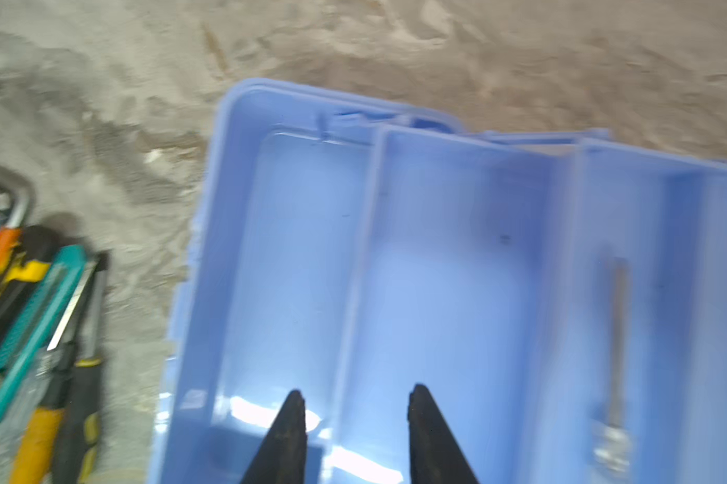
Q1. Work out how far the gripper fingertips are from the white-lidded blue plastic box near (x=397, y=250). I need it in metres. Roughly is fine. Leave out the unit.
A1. 0.11

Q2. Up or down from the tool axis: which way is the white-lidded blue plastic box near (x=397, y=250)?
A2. down

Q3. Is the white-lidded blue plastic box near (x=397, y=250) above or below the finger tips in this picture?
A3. above

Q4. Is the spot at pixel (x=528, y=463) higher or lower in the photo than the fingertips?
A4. lower

